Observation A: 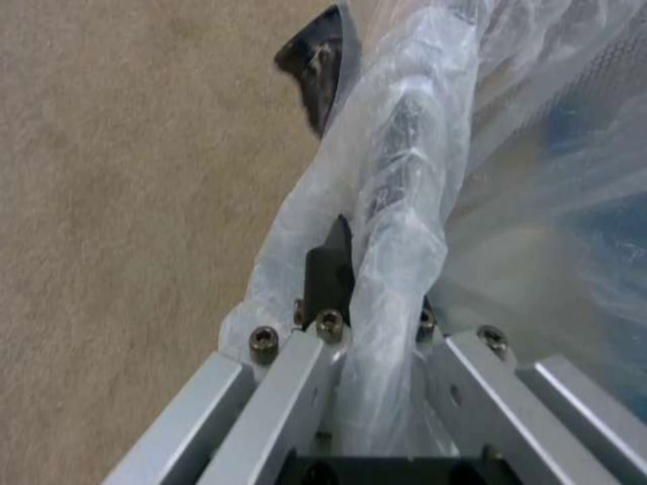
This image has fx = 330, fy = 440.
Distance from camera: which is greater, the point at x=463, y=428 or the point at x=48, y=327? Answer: point at x=48, y=327
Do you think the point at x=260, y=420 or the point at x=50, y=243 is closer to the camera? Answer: point at x=260, y=420
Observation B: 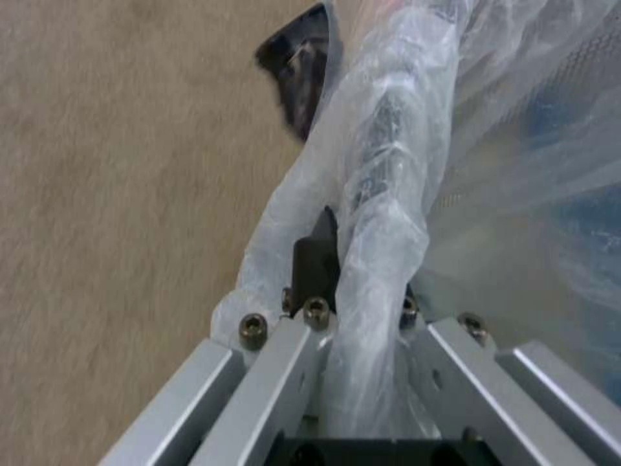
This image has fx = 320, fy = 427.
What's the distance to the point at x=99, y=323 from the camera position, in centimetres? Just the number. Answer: 35.9
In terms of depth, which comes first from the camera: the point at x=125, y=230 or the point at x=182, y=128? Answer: point at x=125, y=230
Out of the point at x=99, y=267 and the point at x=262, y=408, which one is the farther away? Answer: point at x=99, y=267
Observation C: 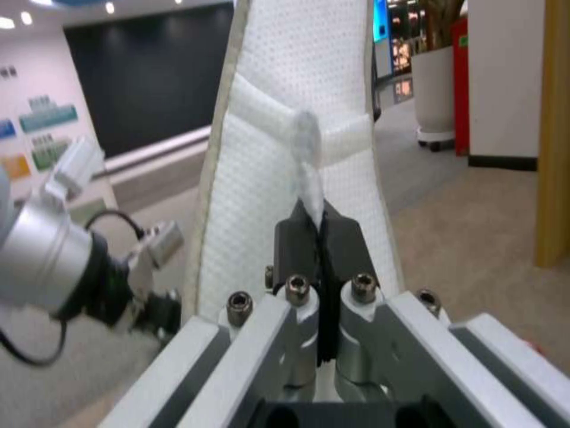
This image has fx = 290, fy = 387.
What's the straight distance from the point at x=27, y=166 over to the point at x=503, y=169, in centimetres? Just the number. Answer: 650.3
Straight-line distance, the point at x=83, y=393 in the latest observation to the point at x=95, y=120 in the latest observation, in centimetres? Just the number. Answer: 510.9
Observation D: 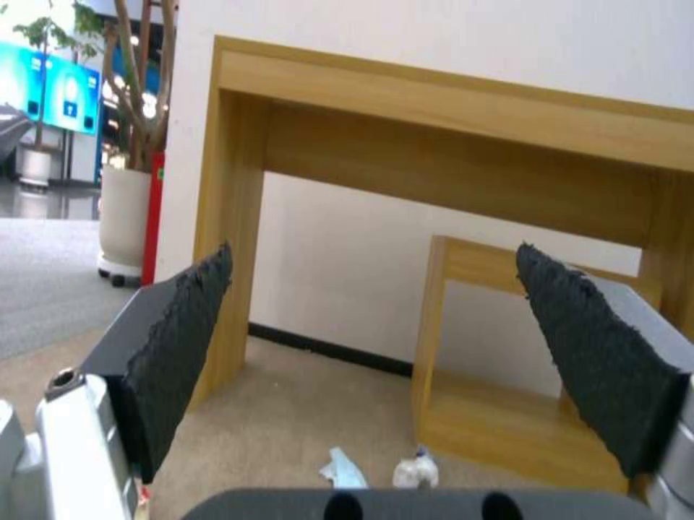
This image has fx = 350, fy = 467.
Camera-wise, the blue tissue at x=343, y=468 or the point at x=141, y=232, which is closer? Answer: blue tissue at x=343, y=468
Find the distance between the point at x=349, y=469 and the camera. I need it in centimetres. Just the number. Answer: 84.7
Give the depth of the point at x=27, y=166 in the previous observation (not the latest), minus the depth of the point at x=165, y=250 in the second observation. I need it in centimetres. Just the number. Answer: 448.3
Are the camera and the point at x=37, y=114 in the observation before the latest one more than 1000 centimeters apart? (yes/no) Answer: no
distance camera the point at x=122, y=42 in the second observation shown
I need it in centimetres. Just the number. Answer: 44.1
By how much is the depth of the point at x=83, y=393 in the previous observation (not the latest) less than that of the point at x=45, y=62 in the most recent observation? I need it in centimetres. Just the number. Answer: 490.4
